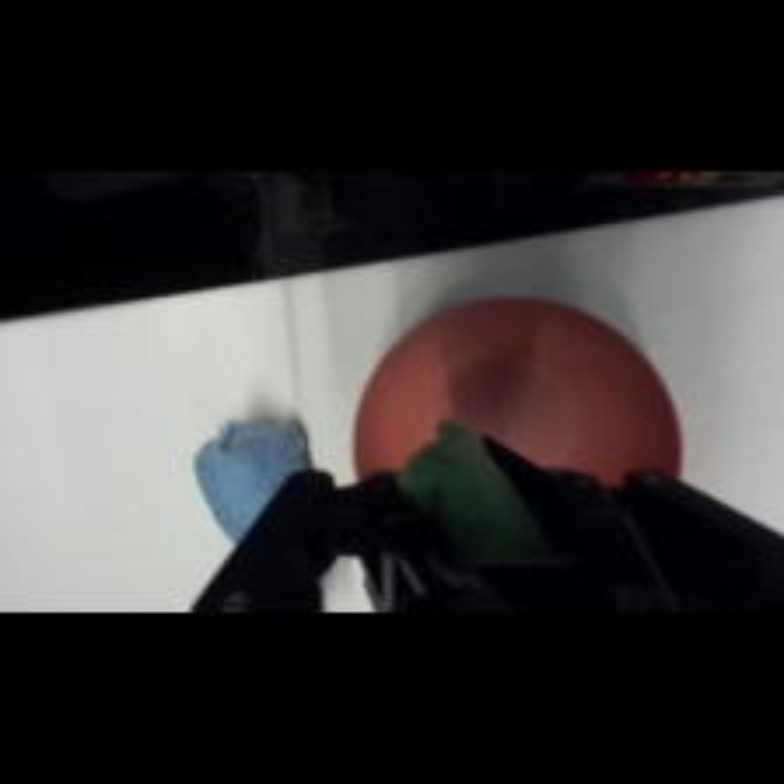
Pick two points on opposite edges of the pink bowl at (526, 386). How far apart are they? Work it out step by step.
Physical span: about 16.4 cm
Edges: (366, 387), (667, 391)
Apparent span = sqrt((667 - 366)^2 + (391 - 387)^2) = 301 px
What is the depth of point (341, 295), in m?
0.294
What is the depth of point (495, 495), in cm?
12.3
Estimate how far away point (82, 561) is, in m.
0.388
